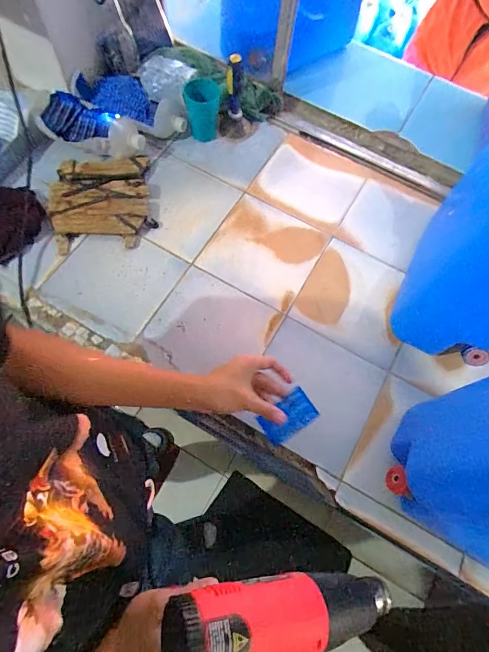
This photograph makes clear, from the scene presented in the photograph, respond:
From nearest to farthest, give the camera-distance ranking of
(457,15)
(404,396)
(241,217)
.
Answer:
(404,396)
(241,217)
(457,15)

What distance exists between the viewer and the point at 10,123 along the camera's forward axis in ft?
2.67

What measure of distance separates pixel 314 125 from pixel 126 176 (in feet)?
1.54

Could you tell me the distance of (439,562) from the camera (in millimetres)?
569

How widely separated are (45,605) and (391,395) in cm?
55.4

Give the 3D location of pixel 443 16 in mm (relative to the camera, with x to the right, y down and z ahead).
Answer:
(595, -926, 1164)

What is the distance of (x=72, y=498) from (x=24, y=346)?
177 mm

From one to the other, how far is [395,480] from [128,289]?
0.55 m

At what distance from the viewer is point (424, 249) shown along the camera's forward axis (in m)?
0.66

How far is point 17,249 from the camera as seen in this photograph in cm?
73.3

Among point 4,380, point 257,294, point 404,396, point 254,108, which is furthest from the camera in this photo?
point 254,108

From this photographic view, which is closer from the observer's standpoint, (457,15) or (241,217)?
(241,217)

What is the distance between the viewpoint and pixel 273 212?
809mm

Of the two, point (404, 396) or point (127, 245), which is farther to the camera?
point (127, 245)

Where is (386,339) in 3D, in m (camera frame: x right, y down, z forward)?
(0.255, 0.025, 0.696)

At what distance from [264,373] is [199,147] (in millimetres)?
599

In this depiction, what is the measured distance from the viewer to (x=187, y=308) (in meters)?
0.71

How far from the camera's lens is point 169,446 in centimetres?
157.9

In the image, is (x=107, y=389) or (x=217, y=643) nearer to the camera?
(x=217, y=643)

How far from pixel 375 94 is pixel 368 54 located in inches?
4.42

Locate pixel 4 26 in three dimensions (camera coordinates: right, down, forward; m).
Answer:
(-0.483, -0.602, 0.782)

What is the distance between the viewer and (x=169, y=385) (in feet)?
1.63

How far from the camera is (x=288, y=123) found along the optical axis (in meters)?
0.94
